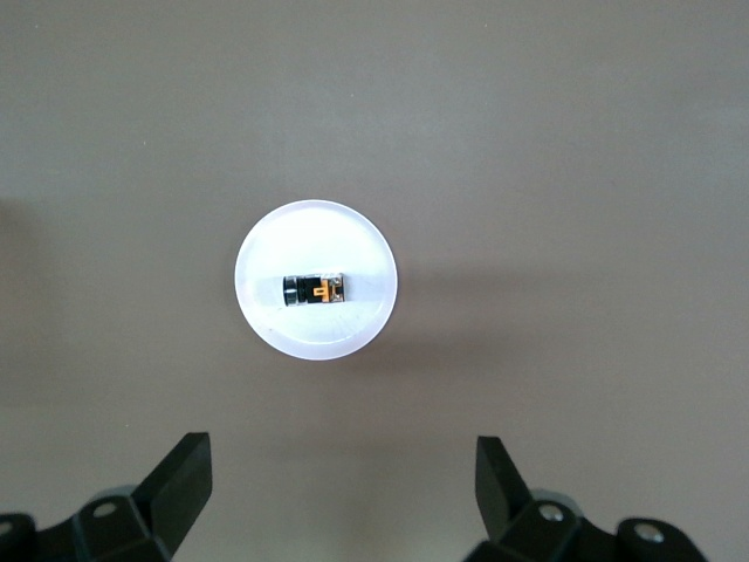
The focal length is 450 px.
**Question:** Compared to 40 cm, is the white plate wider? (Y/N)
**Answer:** N

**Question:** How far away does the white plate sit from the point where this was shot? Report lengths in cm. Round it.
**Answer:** 52 cm

